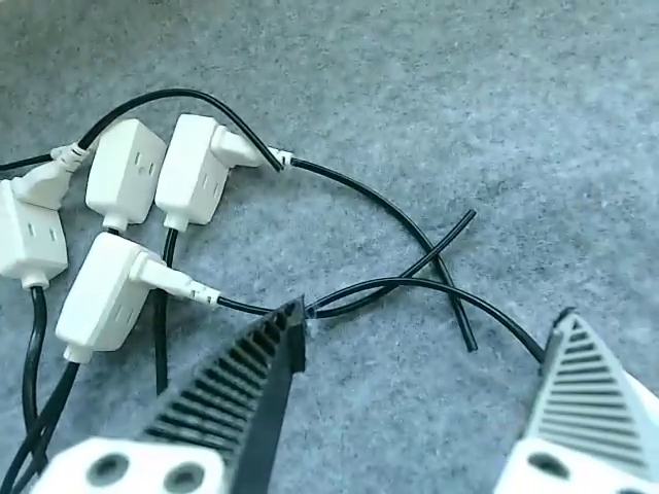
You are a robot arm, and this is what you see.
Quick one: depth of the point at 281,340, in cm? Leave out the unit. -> 11
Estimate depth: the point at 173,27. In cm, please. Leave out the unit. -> 25
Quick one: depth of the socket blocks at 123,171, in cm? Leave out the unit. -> 22
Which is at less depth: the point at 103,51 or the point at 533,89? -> point at 533,89
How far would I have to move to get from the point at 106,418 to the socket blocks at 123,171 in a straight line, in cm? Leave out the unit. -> 11
